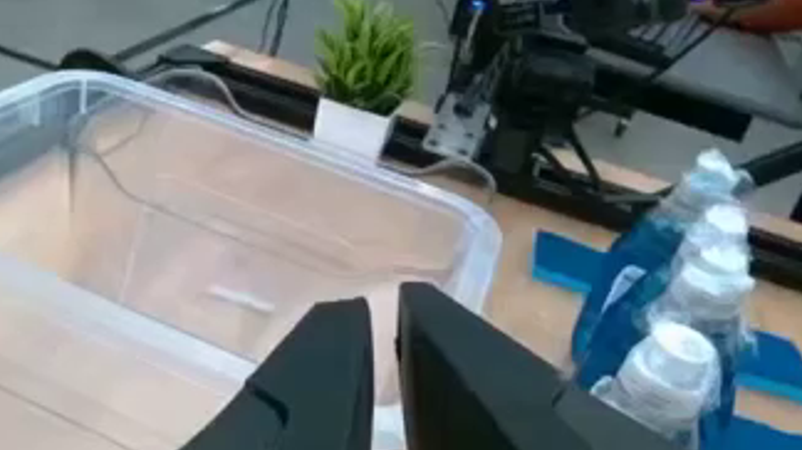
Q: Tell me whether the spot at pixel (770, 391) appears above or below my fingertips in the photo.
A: Below.
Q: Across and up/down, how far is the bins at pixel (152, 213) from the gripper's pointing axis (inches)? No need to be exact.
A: Left: 4 in, down: 5 in.
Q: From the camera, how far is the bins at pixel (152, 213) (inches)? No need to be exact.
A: ~19 in.
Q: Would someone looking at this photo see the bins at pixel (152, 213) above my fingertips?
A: Yes.
